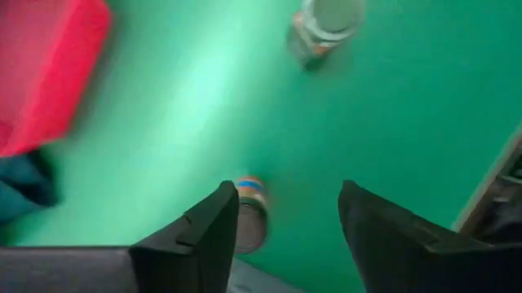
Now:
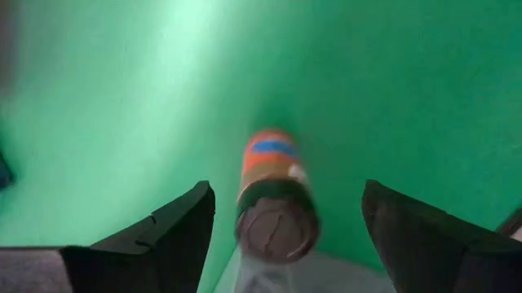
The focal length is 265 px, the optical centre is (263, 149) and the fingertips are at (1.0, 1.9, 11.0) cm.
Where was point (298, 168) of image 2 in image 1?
[262, 198]
